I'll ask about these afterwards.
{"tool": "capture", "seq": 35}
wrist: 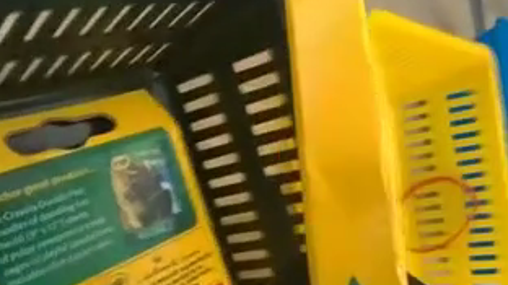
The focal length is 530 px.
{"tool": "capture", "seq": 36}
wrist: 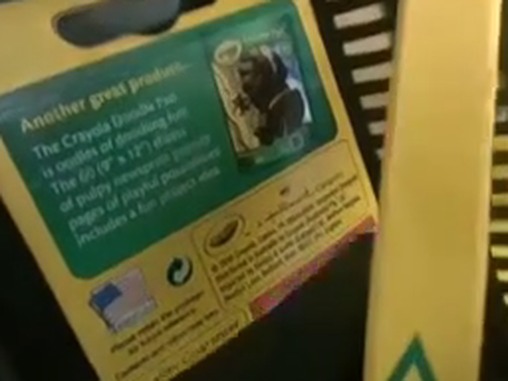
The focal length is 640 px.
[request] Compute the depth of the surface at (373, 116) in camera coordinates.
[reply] 5.4 inches
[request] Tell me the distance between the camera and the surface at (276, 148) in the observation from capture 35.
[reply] 6.4 inches
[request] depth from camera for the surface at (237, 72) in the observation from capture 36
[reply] 4.8 inches
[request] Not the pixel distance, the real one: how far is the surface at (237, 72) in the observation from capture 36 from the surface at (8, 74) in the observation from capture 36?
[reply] 1.5 inches
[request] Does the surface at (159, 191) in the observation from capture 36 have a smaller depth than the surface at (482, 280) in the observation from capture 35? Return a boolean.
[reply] True
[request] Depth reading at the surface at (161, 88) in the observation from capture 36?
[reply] 4.5 inches
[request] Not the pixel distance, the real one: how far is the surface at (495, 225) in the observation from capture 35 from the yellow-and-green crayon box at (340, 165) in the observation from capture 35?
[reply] 8.9 inches
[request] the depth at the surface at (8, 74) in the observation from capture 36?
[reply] 4.2 inches
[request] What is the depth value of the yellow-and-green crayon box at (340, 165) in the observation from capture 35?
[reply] 2.3 inches
